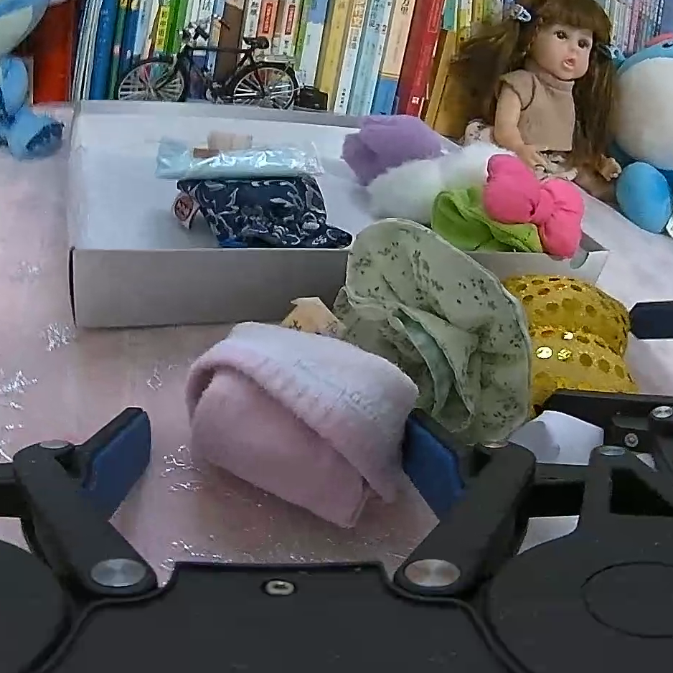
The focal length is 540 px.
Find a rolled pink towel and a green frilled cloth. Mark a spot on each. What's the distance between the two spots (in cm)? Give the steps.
Rolled pink towel: pixel (304, 410), depth ~ 12.4 cm
Green frilled cloth: pixel (433, 331), depth ~ 16.2 cm
Gap across the image ~ 4.5 cm
Depth gap = 16.2 - 12.4 = 3.8 cm
Distance = sqrt(gap across the image**2 + depth gap**2) = sqrt(4.5**2 + 3.8**2) = 5.9 cm
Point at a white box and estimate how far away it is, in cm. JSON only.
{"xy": [211, 285], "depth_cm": 19.9}
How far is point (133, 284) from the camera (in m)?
0.191
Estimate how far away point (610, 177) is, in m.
0.499
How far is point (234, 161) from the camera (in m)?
0.265
